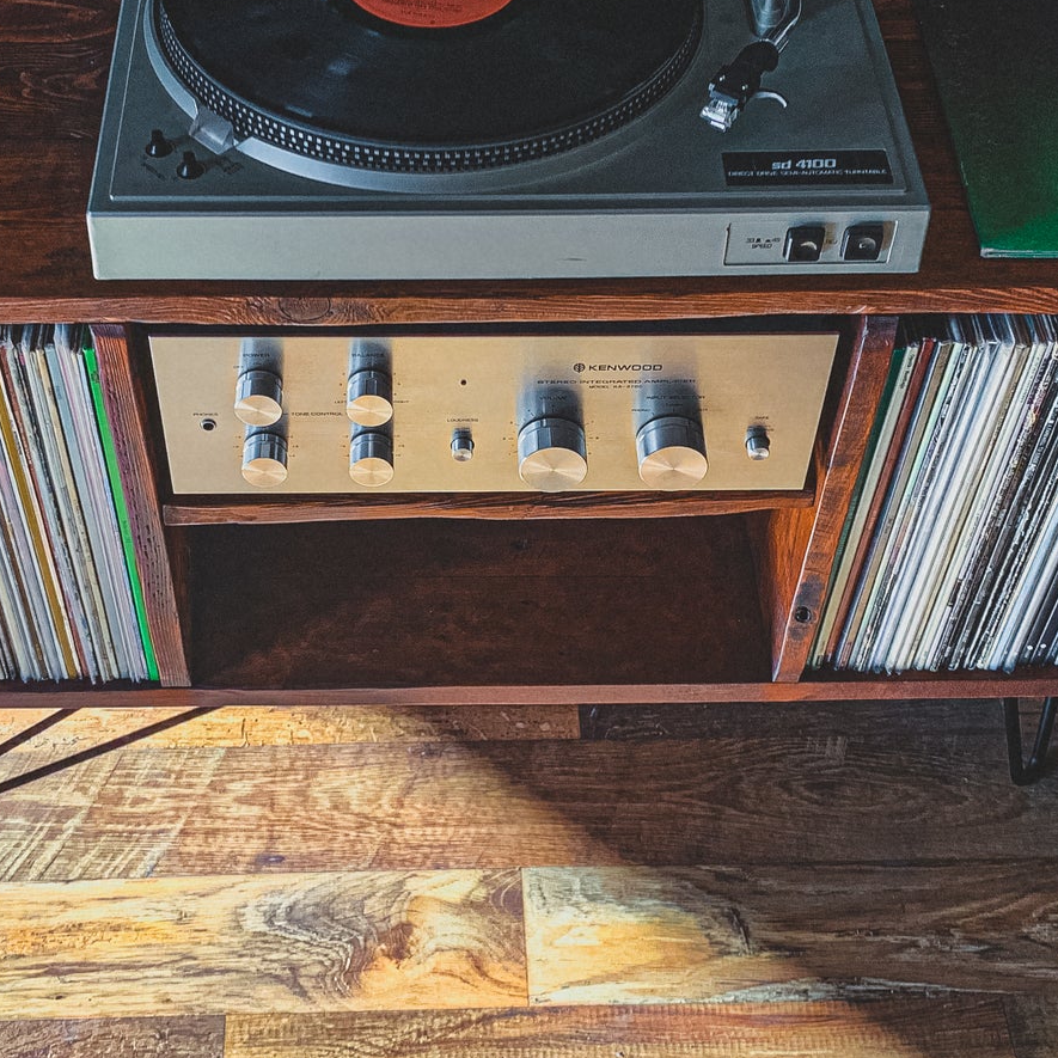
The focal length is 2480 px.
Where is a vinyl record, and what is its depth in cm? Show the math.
Position in the image: (428, 5)
Endpoints: (153, 5), (698, 5)
Span in pixels = 698 - 153 = 545 px
Real span ~ 28.8 cm
Depth = focal length * real span / span in pixels = 2480 * 28.8 / 545 = 131.1 cm
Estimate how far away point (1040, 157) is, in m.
1.363
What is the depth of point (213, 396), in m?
1.358
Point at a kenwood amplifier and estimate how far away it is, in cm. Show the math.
Position in the image: (489, 413)
Endpoints: (158, 413), (824, 408)
Span in pixels = sqrt((824 - 158)**2 + (413 - 408)**2) = 666 px
Real span ~ 36.8 cm
Depth = focal length * real span / span in pixels = 2480 * 36.8 / 666 = 137.0 cm
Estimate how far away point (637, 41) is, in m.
1.301
